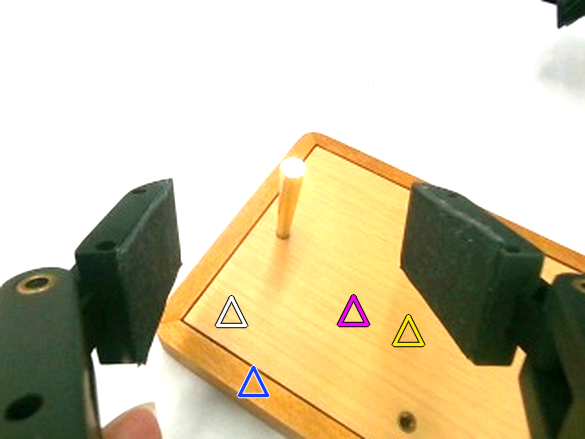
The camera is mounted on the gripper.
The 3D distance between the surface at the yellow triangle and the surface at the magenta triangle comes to 0.8 inches.
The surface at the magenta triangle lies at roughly 5.7 inches from the camera.
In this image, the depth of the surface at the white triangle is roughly 5.4 inches.
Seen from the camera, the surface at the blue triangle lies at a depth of 4.9 inches.
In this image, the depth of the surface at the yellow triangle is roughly 5.6 inches.
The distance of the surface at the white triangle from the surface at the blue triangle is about 1.0 inches.
